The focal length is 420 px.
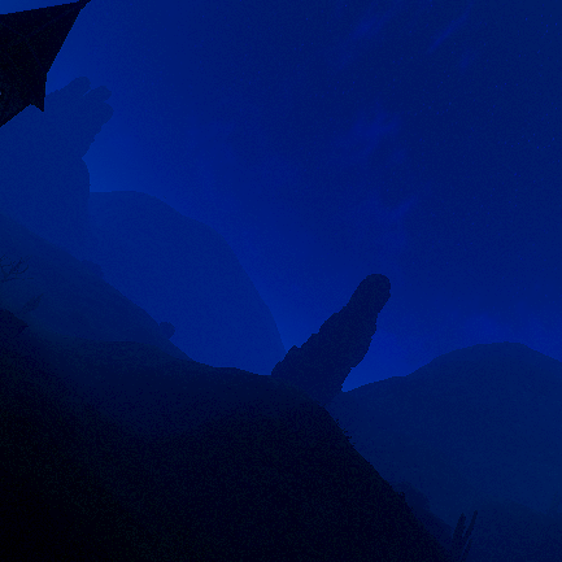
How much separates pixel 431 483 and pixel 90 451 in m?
57.7

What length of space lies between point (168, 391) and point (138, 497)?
2684 centimetres

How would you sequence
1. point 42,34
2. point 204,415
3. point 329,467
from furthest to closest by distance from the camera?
point 204,415 → point 329,467 → point 42,34

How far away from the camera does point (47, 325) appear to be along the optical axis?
70.7m

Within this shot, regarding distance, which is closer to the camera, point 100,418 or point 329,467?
point 329,467

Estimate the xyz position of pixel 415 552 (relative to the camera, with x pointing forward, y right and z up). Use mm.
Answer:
(32633, 10076, -20033)

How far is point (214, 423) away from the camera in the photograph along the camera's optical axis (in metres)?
41.4

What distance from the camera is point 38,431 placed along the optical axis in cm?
2456

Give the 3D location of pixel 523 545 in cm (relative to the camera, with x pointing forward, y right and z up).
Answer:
(5115, 2844, -3073)

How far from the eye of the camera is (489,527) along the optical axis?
5572 cm

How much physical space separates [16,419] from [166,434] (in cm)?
2020

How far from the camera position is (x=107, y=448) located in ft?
104

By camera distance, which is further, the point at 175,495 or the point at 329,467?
the point at 329,467

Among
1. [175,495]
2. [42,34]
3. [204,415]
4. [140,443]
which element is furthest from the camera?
[204,415]

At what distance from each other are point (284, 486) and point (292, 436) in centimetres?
765

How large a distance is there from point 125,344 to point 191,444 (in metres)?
34.4

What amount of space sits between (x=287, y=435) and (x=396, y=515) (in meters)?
11.1

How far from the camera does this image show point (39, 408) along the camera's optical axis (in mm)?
28933

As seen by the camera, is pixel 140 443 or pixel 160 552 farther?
pixel 140 443

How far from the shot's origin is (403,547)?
3200 centimetres

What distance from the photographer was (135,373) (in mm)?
56701

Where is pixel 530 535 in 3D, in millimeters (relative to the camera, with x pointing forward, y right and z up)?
(52262, 29892, -30219)

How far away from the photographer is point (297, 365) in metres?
70.8
